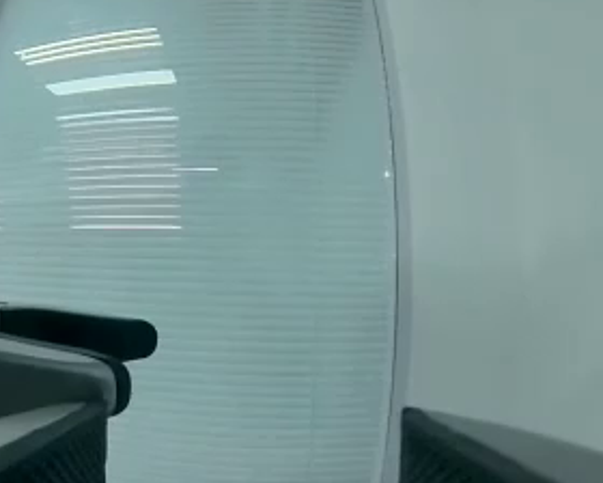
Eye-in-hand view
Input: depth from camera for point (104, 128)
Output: approx. 23.5 inches
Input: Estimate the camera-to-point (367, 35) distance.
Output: approx. 27.1 inches
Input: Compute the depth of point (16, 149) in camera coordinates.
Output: approx. 22.2 inches
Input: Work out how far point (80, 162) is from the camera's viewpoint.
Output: approx. 23.0 inches
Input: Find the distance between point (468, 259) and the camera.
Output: approx. 25.3 inches
